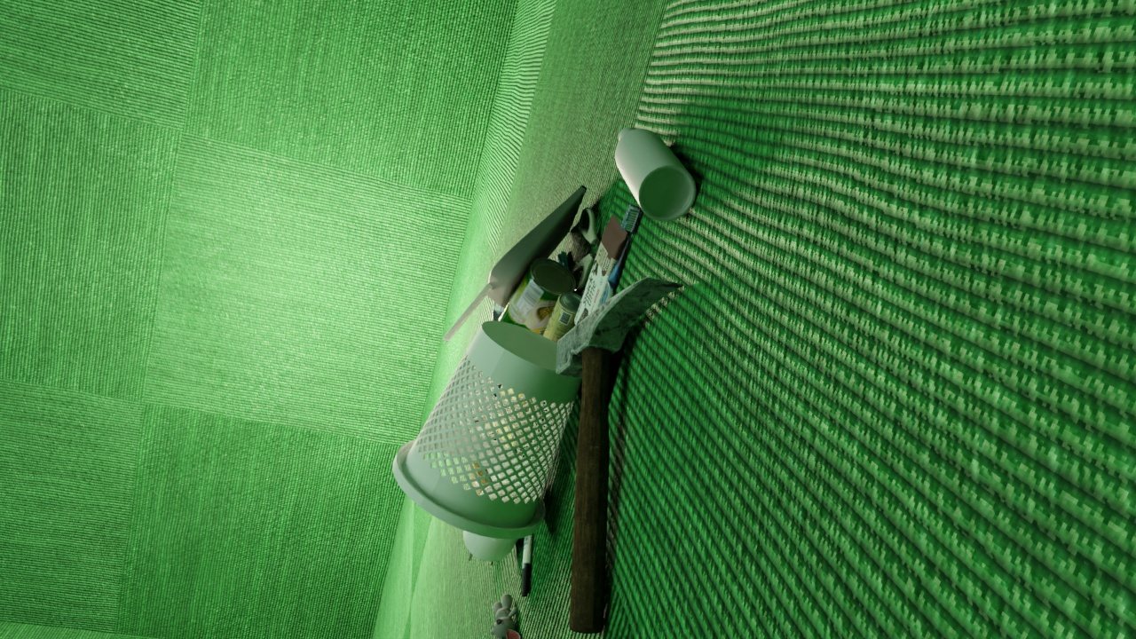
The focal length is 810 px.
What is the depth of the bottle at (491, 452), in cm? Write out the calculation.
Endpoints: (493, 419), (492, 474)
True span ≈ 8.0 cm
Span in pixels = sqrt((493 - 492)^2 + (474 - 419)^2) = 55 px
Depth = focal length * true span / span in pixels = 810 * 8.0 / 55 = 117.8 cm
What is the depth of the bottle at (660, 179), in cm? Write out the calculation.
Endpoints: (624, 129), (682, 216)
True span ≈ 10.2 cm
Span in pixels = sqrt((682 - 624)^2 + (216 - 129)^2) = 105 px
Depth = focal length * true span / span in pixels = 810 * 10.2 / 105 = 78.7 cm
